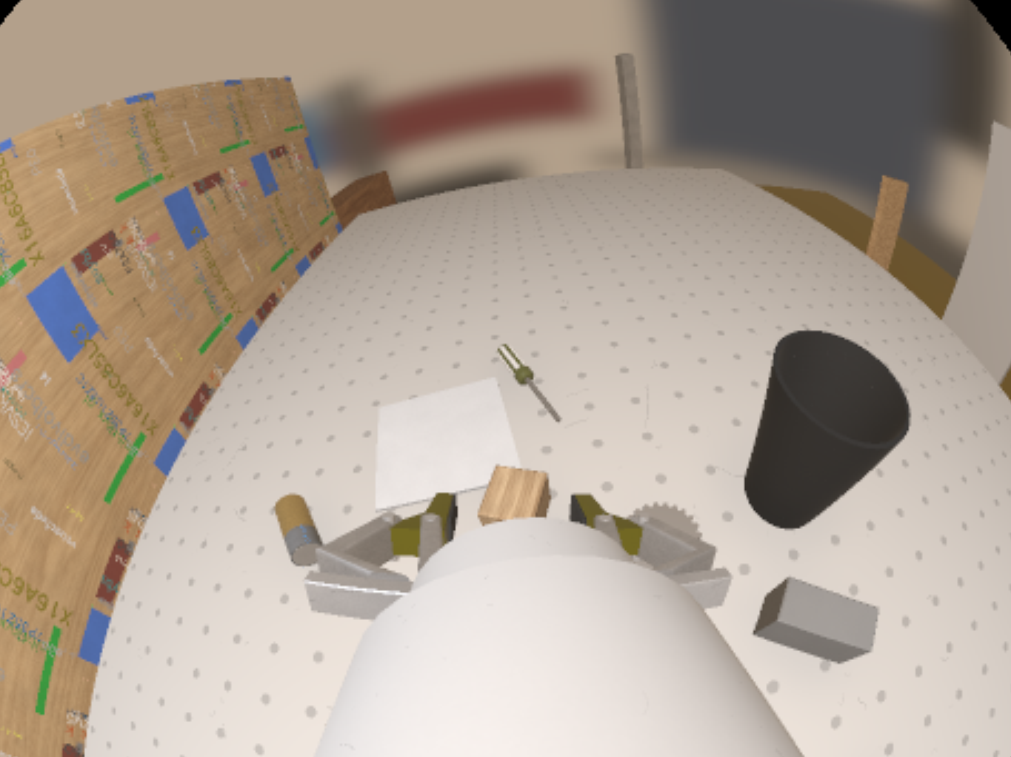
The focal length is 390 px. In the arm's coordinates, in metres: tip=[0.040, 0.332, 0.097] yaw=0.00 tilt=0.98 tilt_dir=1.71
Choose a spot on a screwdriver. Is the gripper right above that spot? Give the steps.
Screwdriver: pixel (523, 374)
Where the gripper would land if it went straight down: (532, 571)
Gap right in the image ~ 0.002 m
Gap up in the image ~ 0.161 m
Image right, in the arm's axes = (cos(yaw), sin(yaw)) = (cos(0.00), sin(0.00)) = (1.000, 0.000)
Image up, in the arm's axes = (-sin(yaw), cos(yaw)) = (0.000, 1.000)
Move = gap right * image right + gap up * image up = 0.002 * (1.000, 0.000) + 0.161 * (0.000, 1.000) = (0.002, 0.161) m
Target = tip + move = (0.040, 0.332) + (0.002, 0.161) = (0.042, 0.493) m
Distance to move = sqrt(0.002**2 + 0.161**2) = 0.161 m
Lined up (within 0.02 m)? 0.161 >= 0.02, so no
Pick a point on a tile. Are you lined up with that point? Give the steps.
Tile: pixel (441, 445)
Where the gripper would land if it went straight down: (532, 571)
Gap right in the image ~ -0.065 m
Gap up in the image ~ 0.104 m
Image right, in the arm's axes = (cos(yaw), sin(yaw)) = (cos(0.00), sin(0.00)) = (1.000, 0.000)
Image up, in the arm's axes = (-sin(yaw), cos(yaw)) = (0.000, 1.000)
Move = gap right * image right + gap up * image up = -0.065 * (1.000, 0.000) + 0.104 * (0.000, 1.000) = (-0.065, 0.104) m
Target = tip + move = (0.040, 0.332) + (-0.065, 0.104) = (-0.025, 0.436) m
Distance to move = sqrt((-0.065)**2 + 0.104**2) = 0.123 m
Lined up (within 0.02 m)? 0.123 >= 0.02, so no
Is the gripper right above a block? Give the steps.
Block: pixel (514, 496)
Where the gripper would land if it went straight down: (532, 571)
Gap right in the image ~ -0.006 m
Gap up in the image ~ 0.034 m
Image right, in the arm's axes = (cos(yaw), sin(yaw)) = (cos(0.00), sin(0.00)) = (1.000, 0.000)
Image up, in the arm's axes = (-sin(yaw), cos(yaw)) = (0.000, 1.000)
Move = gap right * image right + gap up * image up = -0.006 * (1.000, 0.000) + 0.034 * (0.000, 1.000) = (-0.006, 0.034) m
Target = tip + move = (0.040, 0.332) + (-0.006, 0.034) = (0.034, 0.366) m
Distance to move = sqrt((-0.006)**2 + 0.034**2) = 0.035 m
Lined up (within 0.02 m)? 0.035 >= 0.02, so no
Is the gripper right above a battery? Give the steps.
Battery: pixel (298, 529)
Where the gripper would land if it went straight down: (532, 571)
Gap right in the image ~ -0.154 m
Gap up in the image ~ 0.021 m
Image right, in the arm's axes = (cos(yaw), sin(yaw)) = (cos(0.00), sin(0.00)) = (1.000, 0.000)
Image up, in the arm's axes = (-sin(yaw), cos(yaw)) = (0.000, 1.000)
Move = gap right * image right + gap up * image up = -0.154 * (1.000, 0.000) + 0.021 * (0.000, 1.000) = (-0.154, 0.021) m
Target = tip + move = (0.040, 0.332) + (-0.154, 0.021) = (-0.114, 0.353) m
Distance to move = sqrt((-0.154)**2 + 0.021**2) = 0.155 m
Lined up (within 0.02 m)? 0.155 >= 0.02, so no
